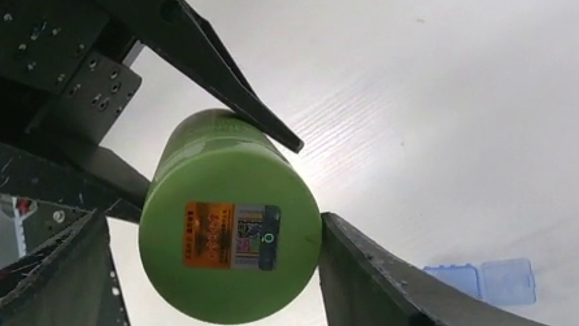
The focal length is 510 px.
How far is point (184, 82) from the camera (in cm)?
56.4
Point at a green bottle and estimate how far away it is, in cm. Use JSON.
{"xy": [230, 227], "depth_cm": 13.3}
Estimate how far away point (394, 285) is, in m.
0.092
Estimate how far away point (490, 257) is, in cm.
36.6
